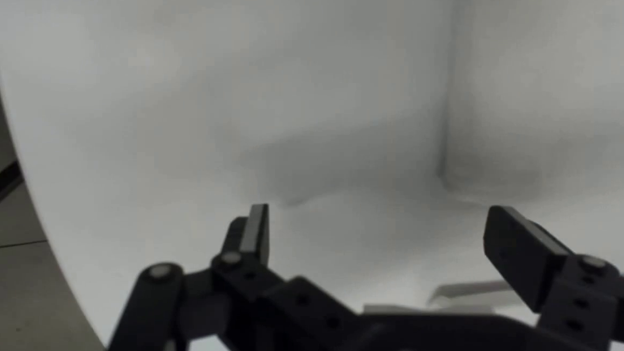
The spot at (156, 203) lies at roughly 18.8 centimeters from the camera.
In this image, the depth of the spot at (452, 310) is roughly 23.0 centimeters.
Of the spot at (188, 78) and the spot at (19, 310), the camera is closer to the spot at (188, 78).
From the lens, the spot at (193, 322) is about 11.2 centimeters away.
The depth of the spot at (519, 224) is 14.1 centimeters.
